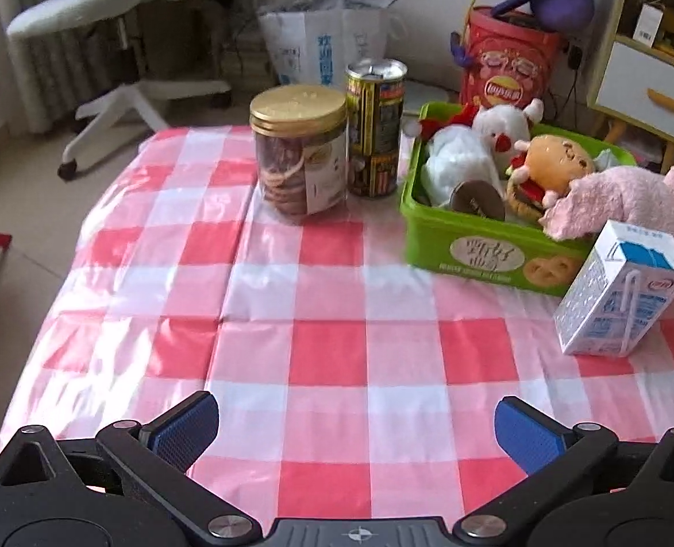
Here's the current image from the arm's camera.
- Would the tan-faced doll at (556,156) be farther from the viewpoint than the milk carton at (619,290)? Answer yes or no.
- yes
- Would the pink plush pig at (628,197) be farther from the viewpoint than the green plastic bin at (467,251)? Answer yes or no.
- no
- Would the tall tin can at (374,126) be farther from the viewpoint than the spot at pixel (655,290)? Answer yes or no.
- yes
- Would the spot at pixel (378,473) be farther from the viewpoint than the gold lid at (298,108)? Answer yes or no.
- no
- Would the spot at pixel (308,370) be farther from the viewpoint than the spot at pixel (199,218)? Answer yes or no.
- no
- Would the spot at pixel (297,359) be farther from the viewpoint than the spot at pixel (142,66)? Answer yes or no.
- no
